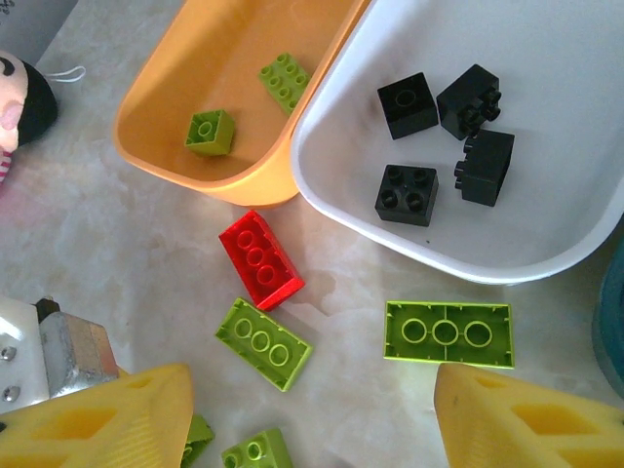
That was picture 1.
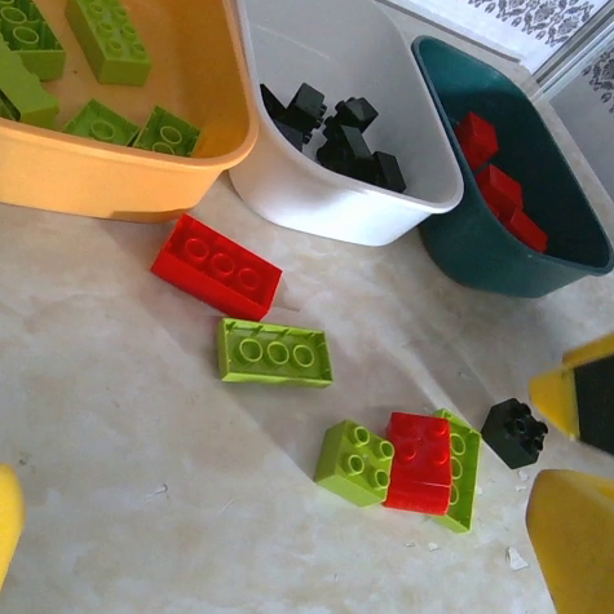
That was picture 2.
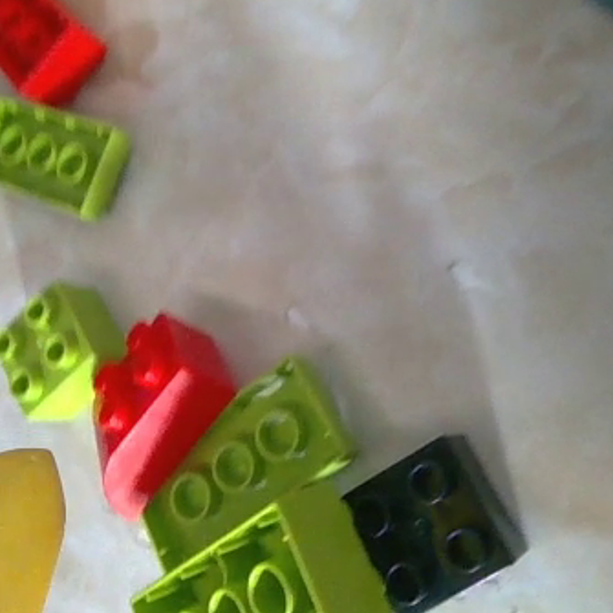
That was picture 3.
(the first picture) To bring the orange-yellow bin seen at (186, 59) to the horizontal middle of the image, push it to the right.
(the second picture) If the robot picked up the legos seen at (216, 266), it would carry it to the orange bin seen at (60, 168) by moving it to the left in the frame.
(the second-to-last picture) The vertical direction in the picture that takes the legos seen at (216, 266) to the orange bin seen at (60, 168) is up.
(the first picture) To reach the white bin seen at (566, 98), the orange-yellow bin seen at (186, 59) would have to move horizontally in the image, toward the right.
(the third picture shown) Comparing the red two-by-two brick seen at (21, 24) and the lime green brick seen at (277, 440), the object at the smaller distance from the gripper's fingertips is the lime green brick.
